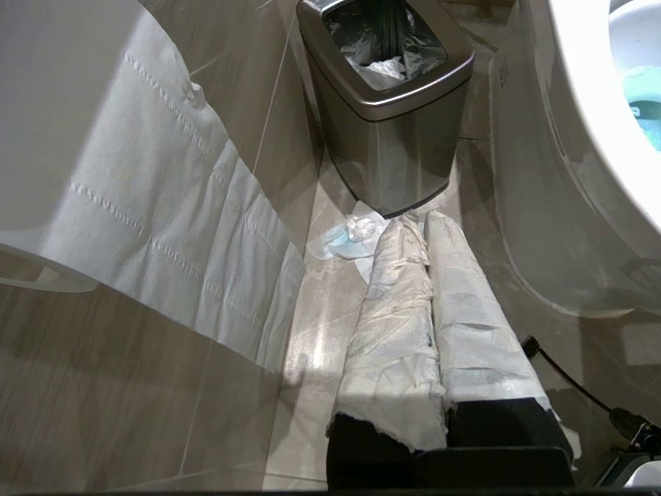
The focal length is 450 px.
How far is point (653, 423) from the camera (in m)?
0.660
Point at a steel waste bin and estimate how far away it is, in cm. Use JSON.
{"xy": [384, 137], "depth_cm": 62.5}
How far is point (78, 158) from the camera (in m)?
0.172
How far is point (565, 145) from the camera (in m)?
0.422
